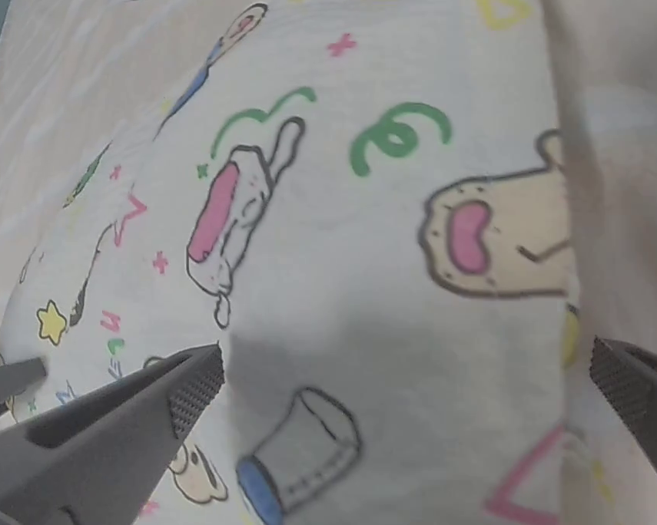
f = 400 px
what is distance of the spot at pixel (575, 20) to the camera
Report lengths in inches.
3.4 in
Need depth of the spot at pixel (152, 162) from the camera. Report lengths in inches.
5.0 in
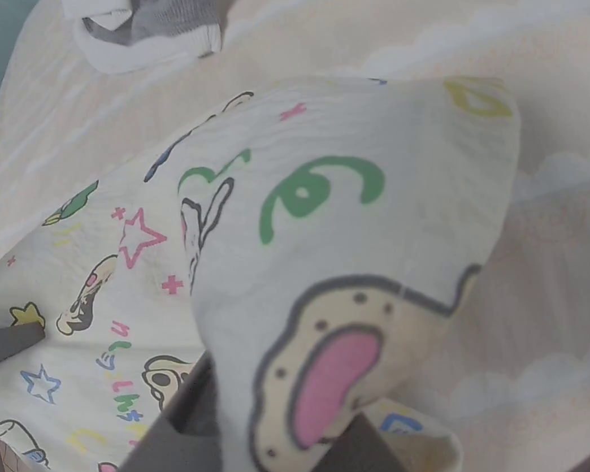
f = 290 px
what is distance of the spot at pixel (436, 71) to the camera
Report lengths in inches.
4.7 in
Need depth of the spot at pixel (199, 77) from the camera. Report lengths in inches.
7.2 in
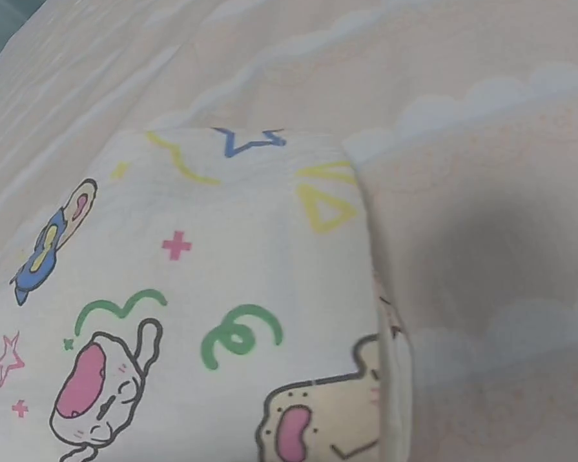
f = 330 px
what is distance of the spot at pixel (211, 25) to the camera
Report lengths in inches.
8.6 in
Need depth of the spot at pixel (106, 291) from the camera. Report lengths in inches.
3.5 in
